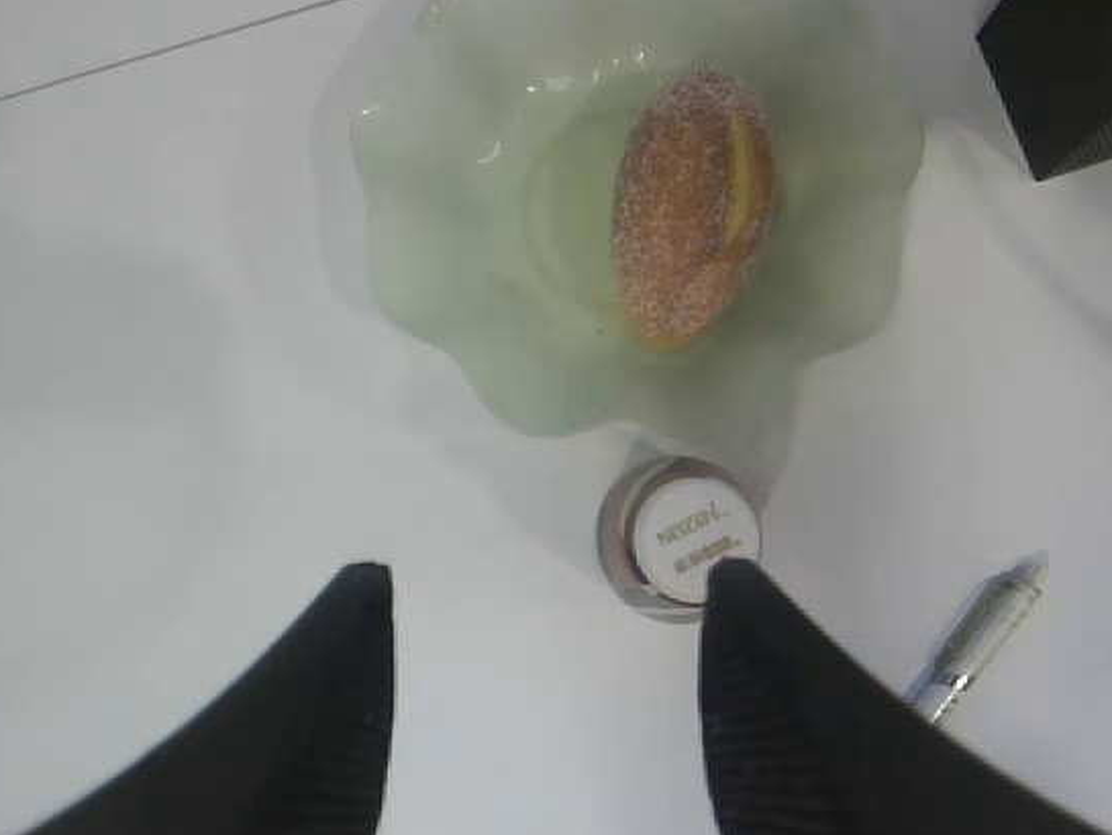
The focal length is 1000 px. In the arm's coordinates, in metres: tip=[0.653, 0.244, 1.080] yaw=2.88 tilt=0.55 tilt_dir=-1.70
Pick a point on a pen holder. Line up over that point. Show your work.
Pen holder: at (1082, 35)
Where the gripper would land: (594, 573)
Offset right in the picture ≈ 0.177 m
Offset up in the picture ≈ 0.193 m
Picture right, in the arm's axes = (cos(yaw), sin(yaw)) = (cos(2.88), sin(2.88)) = (-0.966, 0.259)
Picture up, in the arm's axes = (-sin(yaw), cos(yaw)) = (-0.259, -0.966)
Move = offset right × picture right + offset up × picture up = 0.177 × (-0.966, 0.259) + 0.193 × (-0.259, -0.966) = (-0.221, -0.141) m
New position = tip + move = (0.653, 0.244) + (-0.221, -0.141) = (0.432, 0.103) m
Distance to move = √((-0.221)² + (-0.141)²) = 0.262 m
Lined up already (within 0.02 m)? 0.262 ≥ 0.02, so no
